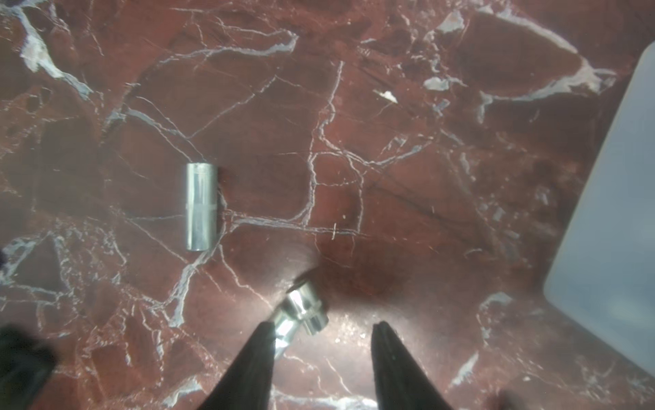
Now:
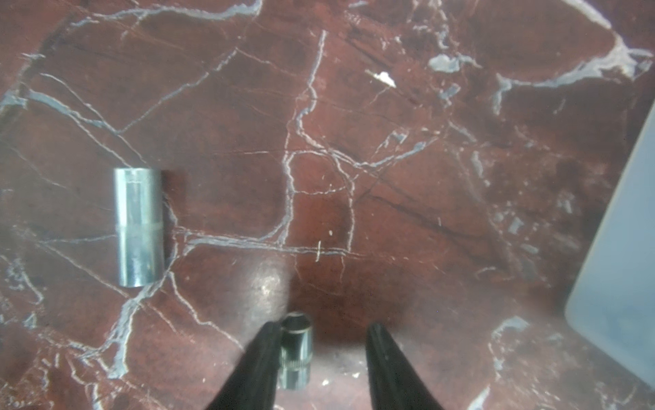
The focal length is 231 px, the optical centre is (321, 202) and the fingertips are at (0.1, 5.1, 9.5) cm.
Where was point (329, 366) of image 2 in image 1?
[341, 325]
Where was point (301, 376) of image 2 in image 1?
[321, 324]
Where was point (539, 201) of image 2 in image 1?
[519, 194]
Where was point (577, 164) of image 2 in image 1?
[551, 163]
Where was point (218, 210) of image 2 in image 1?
[257, 198]
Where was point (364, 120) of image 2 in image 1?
[371, 128]
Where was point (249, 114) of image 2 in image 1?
[284, 124]
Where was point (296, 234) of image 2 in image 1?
[316, 217]
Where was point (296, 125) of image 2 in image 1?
[318, 132]
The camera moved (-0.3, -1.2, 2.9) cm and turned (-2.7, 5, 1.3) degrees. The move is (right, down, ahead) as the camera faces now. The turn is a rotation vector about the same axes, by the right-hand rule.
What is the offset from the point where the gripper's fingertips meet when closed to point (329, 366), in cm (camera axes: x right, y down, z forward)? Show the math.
In image 1: (341, 325)
Lens distortion: small
Corrected for the turn = (341, 325) rotated by (2.7, -5, -1.3) degrees = (323, 311)
Shift in y = 311 − 366 = -55 px
Pixels from centre = 311 − 202 = 109 px
Depth = (focal length × move down − pixels from centre × move ahead) / shift = (231 × (-1.2) − 109 × 2.9) / (-55) = (-277.2 − 316.1) / (-55) = -593.3 / (-55) = 10.8 cm
Right of the camera ≈ 0.4 cm
Down from the camera ≈ 7.1 cm
From the fingertips = (right, down, depth) − fingertips = (0.4, 7.1, 10.8) − (0.1, 5.1, 9.5) = (0.3, 2.0, 1.3) cm
Would the fingertips close on that exact spot? no
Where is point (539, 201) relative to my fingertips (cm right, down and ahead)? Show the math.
In image 1: (519, 194)
Lens distortion: small
Corrected for the turn = (519, 194) rotated by (2.7, -5, -1.3) degrees = (487, 180)
Shift in x = 487 − 539 = -52 px
Pixels from centre = 487 − 321 = 166 px
Depth = (focal length × move right − pixels from centre × move ahead) / shift = (231 × (-0.3) − 166 × 2.9) / (-52) = (-69.3 − 481.4) / (-52) = -550.7 / (-52) = 10.6 cm
Right of the camera = (x − centre x) × depth / focal length = (539 − 321) × 10.6 / 231 = 10.0 cm
Down from the camera = (y − centre y) × depth / focal length = (201 − 202) × 10.6 / 231 = 0.0 cm
From the fingertips = (right, down, depth) − fingertips = (10.0, 0.0, 10.6) − (0.1, 5.1, 9.5) = (9.9, -5.1, 1.1) cm
Would the fingertips close on that exact spot? no
